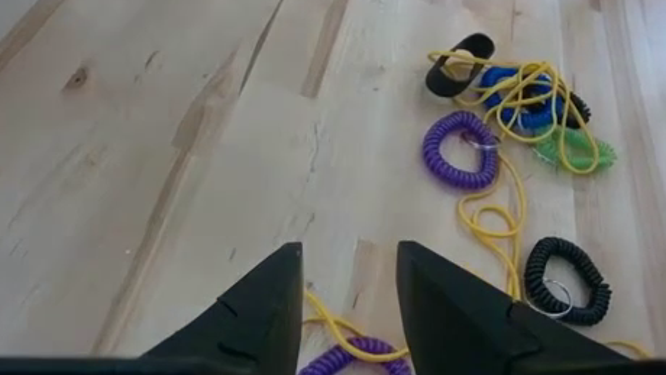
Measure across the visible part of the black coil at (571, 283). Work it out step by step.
Physical size ≈ 4.7 cm
Edge pixels: (528, 262), (608, 302)
Size in pixels = √((608 − 528)² + (302 − 262)²) = 89 px
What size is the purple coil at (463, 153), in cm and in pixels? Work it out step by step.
Physical size ≈ 4.9 cm
Edge pixels: (435, 125), (492, 181)
Size in pixels = √((492 − 435)² + (181 − 125)²) = 80 px
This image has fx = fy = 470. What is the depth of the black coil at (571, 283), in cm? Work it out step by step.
Depth = focal length × physical size / size in pixels = 470 × 4.7 / 89 = 24.8 cm
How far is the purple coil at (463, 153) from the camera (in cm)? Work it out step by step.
Depth = focal length × physical size / size in pixels = 470 × 4.9 / 80 = 28.8 cm
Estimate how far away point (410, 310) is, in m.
0.096
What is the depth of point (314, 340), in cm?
20.9
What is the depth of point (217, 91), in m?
0.277
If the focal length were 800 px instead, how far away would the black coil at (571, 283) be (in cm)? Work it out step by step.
Depth = focal length × physical size / size in pixels = 800 × 4.7 / 89 = 42.2 cm
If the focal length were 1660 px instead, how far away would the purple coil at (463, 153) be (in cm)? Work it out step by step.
Depth = focal length × physical size / size in pixels = 1660 × 4.9 / 80 = 101.7 cm
